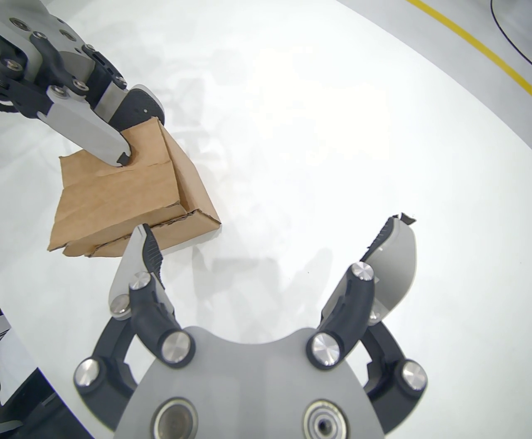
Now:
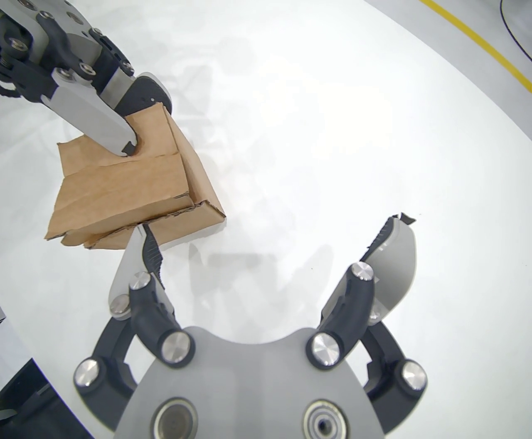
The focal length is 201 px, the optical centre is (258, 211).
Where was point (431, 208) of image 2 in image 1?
[425, 207]
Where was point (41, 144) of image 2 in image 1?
[41, 159]
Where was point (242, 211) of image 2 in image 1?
[238, 217]
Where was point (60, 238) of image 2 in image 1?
[62, 249]
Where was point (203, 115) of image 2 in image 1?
[197, 125]
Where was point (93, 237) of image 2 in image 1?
[93, 248]
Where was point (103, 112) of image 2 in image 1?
[97, 126]
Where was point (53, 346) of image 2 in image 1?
[57, 356]
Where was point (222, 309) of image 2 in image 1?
[221, 314]
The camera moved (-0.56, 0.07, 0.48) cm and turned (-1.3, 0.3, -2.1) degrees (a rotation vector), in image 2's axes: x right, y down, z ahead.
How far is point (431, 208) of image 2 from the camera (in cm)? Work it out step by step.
In image 1: (425, 207)
Lens distortion: too large to triangulate
Estimated depth: about 21.0 cm
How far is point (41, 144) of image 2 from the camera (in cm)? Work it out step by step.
In image 1: (41, 159)
Lens distortion: too large to triangulate
Estimated depth: about 22.6 cm
